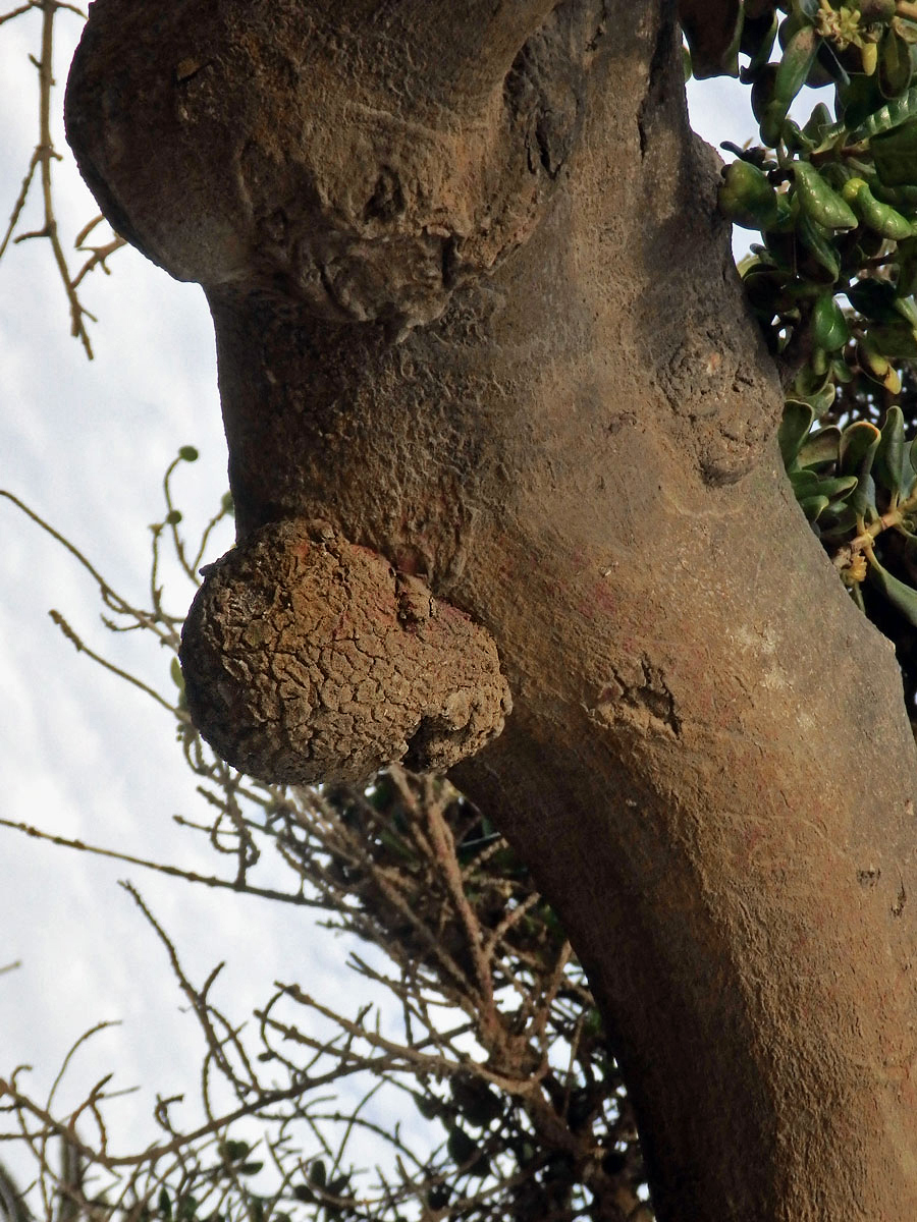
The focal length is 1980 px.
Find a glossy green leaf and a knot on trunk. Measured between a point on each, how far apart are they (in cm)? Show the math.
Glossy green leaf: at (860, 463), depth ~ 93.9 cm
Knot on trunk: at (332, 662), depth ~ 71.9 cm
Gap across the image ~ 25.2 cm
Depth gap = 93.9 - 71.9 = 22.0 cm
Total distance = sqrt(gap across the image**2 + depth gap**2) = sqrt(25.2**2 + 22.0**2) = 33.5 cm
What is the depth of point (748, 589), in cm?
78.9
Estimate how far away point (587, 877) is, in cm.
82.8
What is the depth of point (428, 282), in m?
0.69
